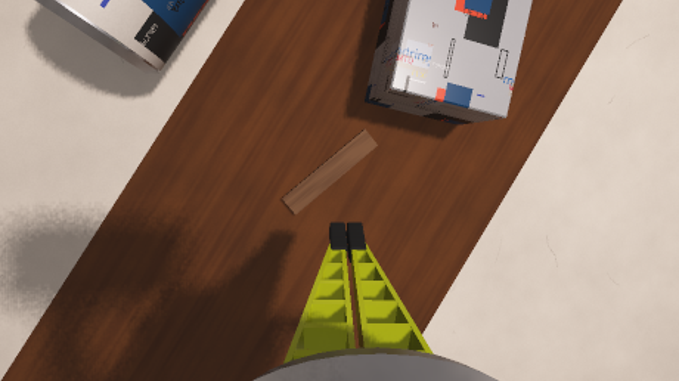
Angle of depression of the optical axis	76 degrees
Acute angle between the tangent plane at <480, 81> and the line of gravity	90 degrees
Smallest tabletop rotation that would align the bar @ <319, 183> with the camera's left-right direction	39 degrees
